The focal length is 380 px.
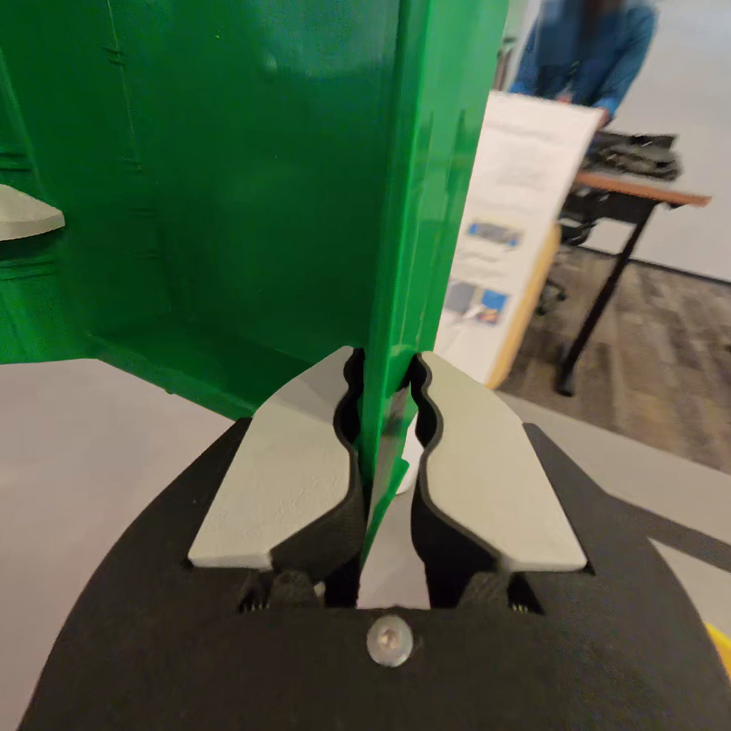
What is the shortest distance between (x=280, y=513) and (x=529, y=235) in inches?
16.13

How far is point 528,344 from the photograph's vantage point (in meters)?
2.220

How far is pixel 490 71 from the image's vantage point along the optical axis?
109mm

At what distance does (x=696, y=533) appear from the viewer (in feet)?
1.445

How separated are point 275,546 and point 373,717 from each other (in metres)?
0.029

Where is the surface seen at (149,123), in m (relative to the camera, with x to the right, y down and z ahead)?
(-0.104, -0.118, 0.198)

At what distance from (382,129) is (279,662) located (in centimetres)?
16.1

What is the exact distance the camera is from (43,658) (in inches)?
12.03

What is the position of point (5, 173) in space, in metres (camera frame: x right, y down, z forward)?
(-0.156, -0.083, 0.180)

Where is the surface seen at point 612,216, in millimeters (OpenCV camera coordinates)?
(917, -544, 1355)

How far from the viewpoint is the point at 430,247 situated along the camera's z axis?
10.4 centimetres

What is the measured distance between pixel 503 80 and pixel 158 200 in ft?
13.555

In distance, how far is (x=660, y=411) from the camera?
1.792 m

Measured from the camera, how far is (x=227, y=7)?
6.29 inches

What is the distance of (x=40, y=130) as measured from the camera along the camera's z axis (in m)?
0.183

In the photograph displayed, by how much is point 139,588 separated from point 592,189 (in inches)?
68.62

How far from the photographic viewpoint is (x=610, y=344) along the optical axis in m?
2.330

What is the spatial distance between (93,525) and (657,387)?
8.088 feet
